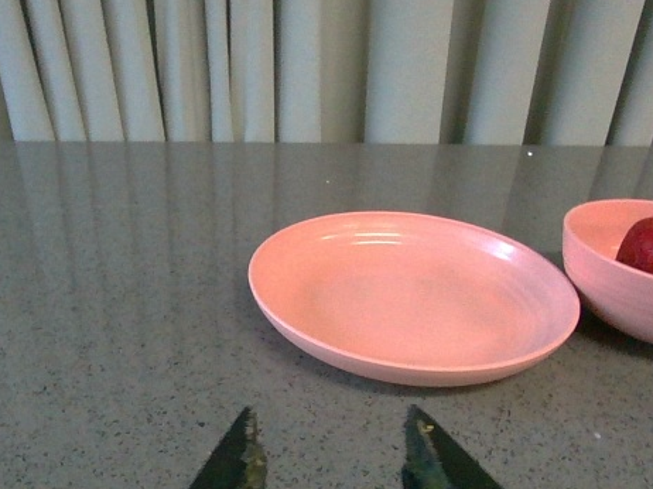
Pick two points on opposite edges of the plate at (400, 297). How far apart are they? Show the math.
True size ≈ 18.3 cm
Edges: (249, 275), (575, 322)
Apparent size = √((575 − 249)² + (322 − 275)²) = 329 px
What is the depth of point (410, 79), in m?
0.67
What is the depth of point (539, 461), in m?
0.25
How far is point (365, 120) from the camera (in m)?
0.73
